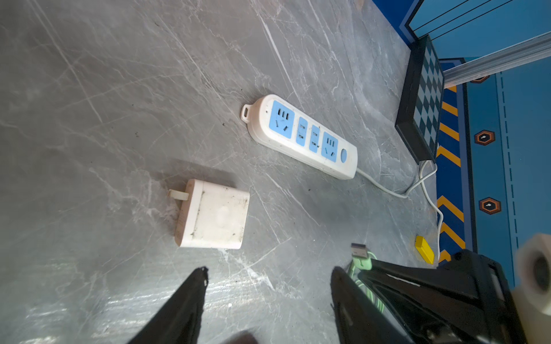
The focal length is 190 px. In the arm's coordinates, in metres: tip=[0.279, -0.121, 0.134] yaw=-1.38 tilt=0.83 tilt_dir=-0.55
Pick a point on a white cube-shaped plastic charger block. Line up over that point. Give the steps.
White cube-shaped plastic charger block: pixel (213, 211)
Where the gripper would land: (209, 240)
Error right in the picture ~ 0.002 m
Error up in the picture ~ 0.023 m
Picture right, in the arm's axes = (cos(yaw), sin(yaw)) = (cos(-1.38), sin(-1.38)) = (0.190, -0.982)
Picture up, in the arm's axes = (-sin(yaw), cos(yaw)) = (0.982, 0.190)
Move = error right * picture right + error up * picture up = 0.002 * (0.190, -0.982) + 0.023 * (0.982, 0.190) = (0.023, 0.002) m
Goal = tip + move = (0.279, -0.121) + (0.023, 0.002) = (0.302, -0.119) m
Length of the move = sqrt(0.023**2 + 0.002**2) = 0.023 m
Already lined up (within 0.02 m)? 0.023 >= 0.02, so no
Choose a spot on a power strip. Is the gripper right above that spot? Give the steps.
Power strip: pixel (280, 127)
Where the gripper would land: (209, 240)
Error right in the picture ~ 0.079 m
Error up in the picture ~ 0.109 m
Picture right, in the arm's axes = (cos(yaw), sin(yaw)) = (cos(-1.38), sin(-1.38)) = (0.190, -0.982)
Picture up, in the arm's axes = (-sin(yaw), cos(yaw)) = (0.982, 0.190)
Move = error right * picture right + error up * picture up = 0.079 * (0.190, -0.982) + 0.109 * (0.982, 0.190) = (0.122, -0.057) m
Goal = tip + move = (0.279, -0.121) + (0.122, -0.057) = (0.401, -0.178) m
Length of the move = sqrt(0.122**2 + (-0.057)**2) = 0.135 m
Lined up (within 0.02 m)? 0.135 >= 0.02, so no
